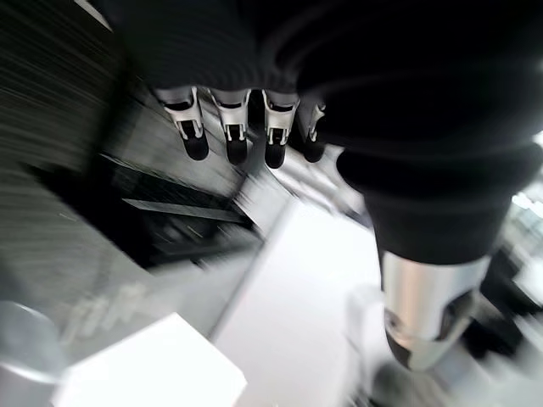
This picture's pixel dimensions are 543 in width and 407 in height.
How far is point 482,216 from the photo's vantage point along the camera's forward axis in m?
0.088

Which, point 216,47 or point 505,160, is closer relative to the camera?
point 505,160

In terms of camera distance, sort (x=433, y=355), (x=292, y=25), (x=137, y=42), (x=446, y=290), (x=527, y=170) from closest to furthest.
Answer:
1. (x=527, y=170)
2. (x=292, y=25)
3. (x=137, y=42)
4. (x=446, y=290)
5. (x=433, y=355)

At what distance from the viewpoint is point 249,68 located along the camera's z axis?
0.122 meters

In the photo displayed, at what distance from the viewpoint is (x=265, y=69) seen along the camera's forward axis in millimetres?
119

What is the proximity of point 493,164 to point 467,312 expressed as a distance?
0.600 ft

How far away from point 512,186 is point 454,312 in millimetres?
166

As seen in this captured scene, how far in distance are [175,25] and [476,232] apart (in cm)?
14.4

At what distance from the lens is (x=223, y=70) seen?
0.128m

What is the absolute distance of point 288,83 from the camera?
4.94 inches

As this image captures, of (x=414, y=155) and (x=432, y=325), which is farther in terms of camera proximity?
(x=432, y=325)

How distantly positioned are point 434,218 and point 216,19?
0.362 feet

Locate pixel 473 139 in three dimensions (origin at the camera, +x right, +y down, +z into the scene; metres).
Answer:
(0.047, -0.019, 0.064)

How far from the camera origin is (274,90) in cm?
13.6

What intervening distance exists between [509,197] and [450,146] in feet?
0.100

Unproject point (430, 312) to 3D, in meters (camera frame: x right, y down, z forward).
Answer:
(0.117, 0.072, 0.203)

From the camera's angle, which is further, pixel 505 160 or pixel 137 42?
pixel 137 42

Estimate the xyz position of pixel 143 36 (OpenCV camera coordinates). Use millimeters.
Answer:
(-60, -81, 118)

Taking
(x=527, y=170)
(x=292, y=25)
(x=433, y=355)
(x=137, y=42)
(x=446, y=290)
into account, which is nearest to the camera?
(x=527, y=170)

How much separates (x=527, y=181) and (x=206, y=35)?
124 mm

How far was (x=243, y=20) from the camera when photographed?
0.101 metres

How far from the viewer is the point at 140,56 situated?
13.2 cm

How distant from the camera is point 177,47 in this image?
119 mm
